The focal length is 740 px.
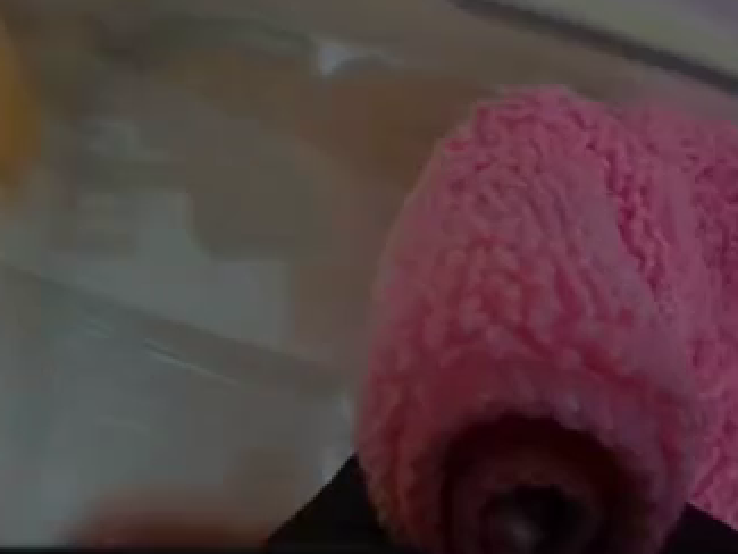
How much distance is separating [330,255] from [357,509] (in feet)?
0.35

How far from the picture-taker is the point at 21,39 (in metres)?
0.14

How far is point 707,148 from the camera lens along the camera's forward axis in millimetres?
168

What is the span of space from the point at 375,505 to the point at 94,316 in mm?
117

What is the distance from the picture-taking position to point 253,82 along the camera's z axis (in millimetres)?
154

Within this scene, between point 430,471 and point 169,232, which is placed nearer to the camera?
point 430,471

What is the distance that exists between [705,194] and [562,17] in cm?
5.2

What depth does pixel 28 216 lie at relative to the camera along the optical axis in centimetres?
15.6

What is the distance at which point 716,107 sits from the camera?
0.566 feet

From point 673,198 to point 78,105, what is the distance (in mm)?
128

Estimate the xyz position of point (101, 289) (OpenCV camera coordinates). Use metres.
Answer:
(-0.058, 0.003, 0.162)

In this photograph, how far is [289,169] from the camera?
161 mm

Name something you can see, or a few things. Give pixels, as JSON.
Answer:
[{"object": "pink towel", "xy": [632, 323]}]

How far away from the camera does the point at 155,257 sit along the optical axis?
0.532ft

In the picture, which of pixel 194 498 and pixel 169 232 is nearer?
pixel 169 232

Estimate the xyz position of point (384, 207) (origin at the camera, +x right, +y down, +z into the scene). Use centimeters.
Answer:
(0.4, -1.6, 16.7)

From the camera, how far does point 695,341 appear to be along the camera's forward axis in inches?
6.41
